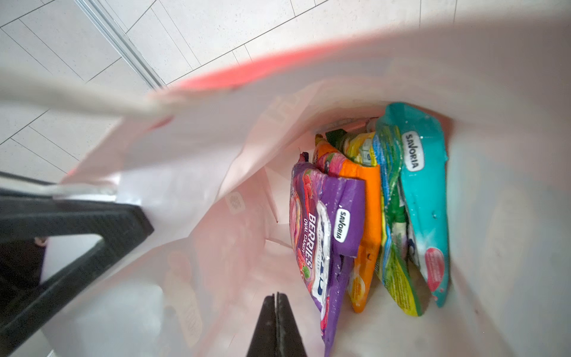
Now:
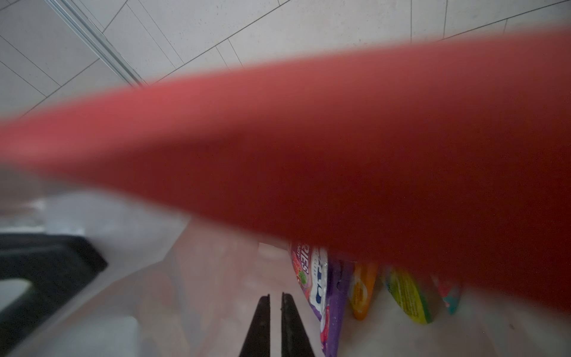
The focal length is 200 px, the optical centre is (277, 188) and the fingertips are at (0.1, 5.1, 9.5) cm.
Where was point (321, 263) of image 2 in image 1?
[324, 258]
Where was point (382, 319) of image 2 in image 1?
[378, 313]
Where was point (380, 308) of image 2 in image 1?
[377, 304]
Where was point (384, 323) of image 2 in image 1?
[379, 316]
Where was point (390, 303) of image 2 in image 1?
[385, 298]
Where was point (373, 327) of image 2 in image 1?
[370, 320]
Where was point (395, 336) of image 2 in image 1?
[388, 328]
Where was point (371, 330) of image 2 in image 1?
[367, 322]
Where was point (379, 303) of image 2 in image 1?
[375, 299]
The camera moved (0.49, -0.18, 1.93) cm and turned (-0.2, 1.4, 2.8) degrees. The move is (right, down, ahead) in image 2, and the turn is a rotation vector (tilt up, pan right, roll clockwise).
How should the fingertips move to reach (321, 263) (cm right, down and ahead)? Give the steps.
Same point in image 1: (324, 258)
Lens distortion: small
With the camera's turn undone = (324, 258) rotated by (0.2, -1.4, -2.8) degrees = (322, 255)
Shift in y = 255 - 263 = -8 px, too small to triangulate
Depth ≈ 15.5 cm
Right of the camera ≈ 3.5 cm
Down from the camera ≈ 5.4 cm
From the fingertips = (right, down, depth) - fingertips = (3.5, 5.4, 15.5) - (0.1, 5.1, 9.5) = (3.4, 0.3, 6.0) cm
Would the fingertips close on that exact spot? no
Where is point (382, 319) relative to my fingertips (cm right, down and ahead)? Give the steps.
Same point in image 1: (378, 313)
Lens distortion: small, but non-square pixels can throw off triangulation
Depth ≈ 19.7 cm
Right of the camera ≈ 10.5 cm
Down from the camera ≈ 12.1 cm
From the fingertips = (right, down, depth) - fingertips = (10.5, 12.1, 19.7) - (0.1, 5.1, 9.5) = (10.4, 7.0, 10.2) cm
Would the fingertips close on that exact spot? no
